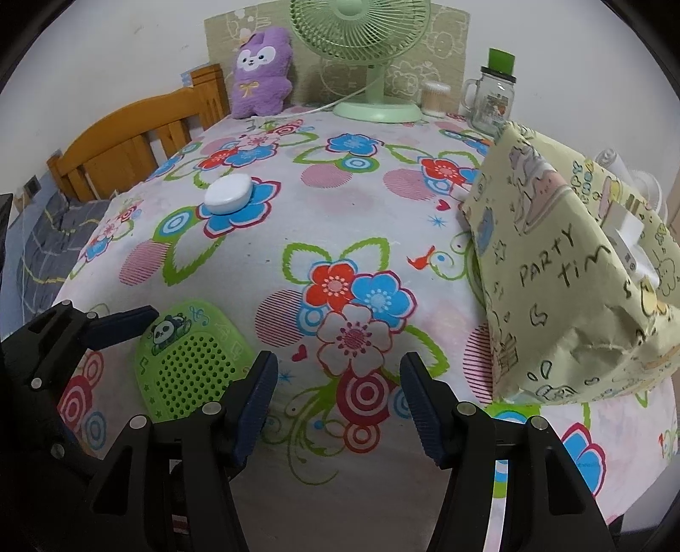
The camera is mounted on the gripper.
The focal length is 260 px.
[request] Estimate depth: point (x=495, y=328).
[reply] Estimated at 12.1cm.
[request] Depth to point (x=351, y=238), please.
[reply] I'd say 19.0cm.
[request] Between point (x=155, y=295) and point (x=297, y=218), which is further from where the shot was taken?
[reply] That's point (x=297, y=218).
